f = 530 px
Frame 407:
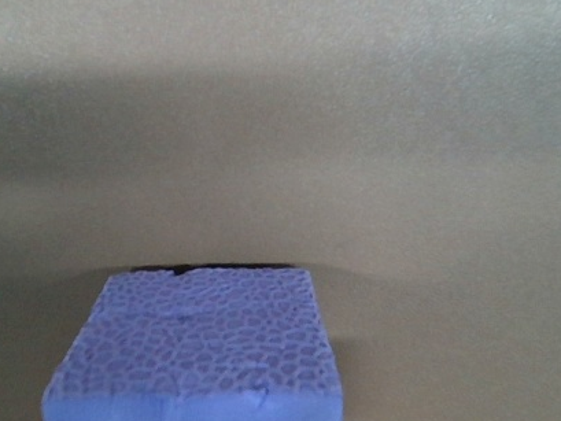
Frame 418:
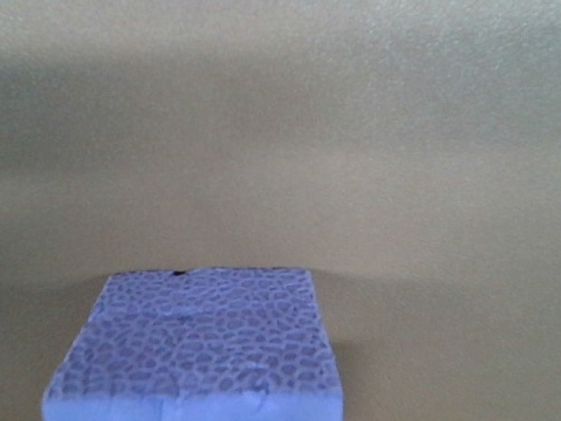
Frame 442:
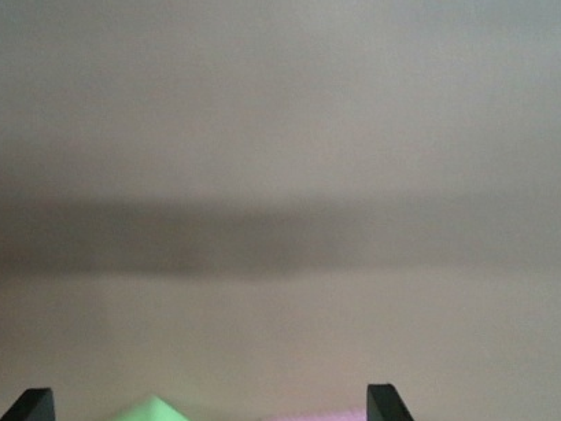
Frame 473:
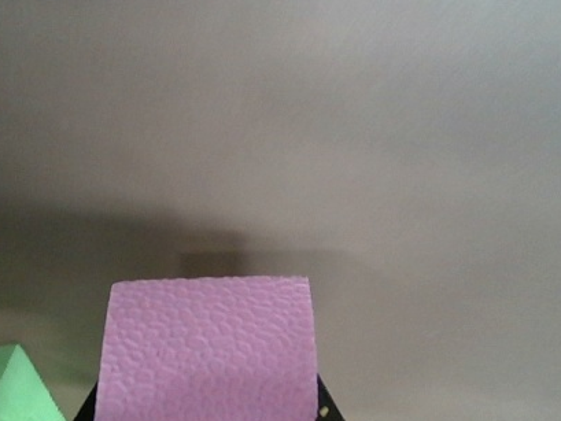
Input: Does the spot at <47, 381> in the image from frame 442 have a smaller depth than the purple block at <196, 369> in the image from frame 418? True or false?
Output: False
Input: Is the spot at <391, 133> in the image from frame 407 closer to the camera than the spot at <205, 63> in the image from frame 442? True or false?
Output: True
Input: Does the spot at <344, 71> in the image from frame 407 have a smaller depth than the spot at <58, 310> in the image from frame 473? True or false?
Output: True
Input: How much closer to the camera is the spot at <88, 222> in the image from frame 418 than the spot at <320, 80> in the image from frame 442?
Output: 5.4cm
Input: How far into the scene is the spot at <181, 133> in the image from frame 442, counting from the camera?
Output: 20.6cm
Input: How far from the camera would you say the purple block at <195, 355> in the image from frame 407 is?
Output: 11.0cm
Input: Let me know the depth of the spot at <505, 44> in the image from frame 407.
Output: 14.7cm
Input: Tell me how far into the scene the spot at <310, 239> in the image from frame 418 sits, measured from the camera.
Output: 15.3cm
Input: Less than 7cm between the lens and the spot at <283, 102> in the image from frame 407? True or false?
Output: False
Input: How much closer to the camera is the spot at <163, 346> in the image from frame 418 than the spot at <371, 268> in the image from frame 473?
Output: 9.2cm
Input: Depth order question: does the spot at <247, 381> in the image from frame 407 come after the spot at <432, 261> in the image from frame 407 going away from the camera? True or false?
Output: False
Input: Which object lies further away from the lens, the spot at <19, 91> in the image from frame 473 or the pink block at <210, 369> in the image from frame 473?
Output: The spot at <19, 91> in the image from frame 473
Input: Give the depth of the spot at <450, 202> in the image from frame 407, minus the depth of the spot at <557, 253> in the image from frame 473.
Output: -5.2cm
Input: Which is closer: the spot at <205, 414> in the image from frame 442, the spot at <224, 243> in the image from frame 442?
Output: The spot at <224, 243> in the image from frame 442
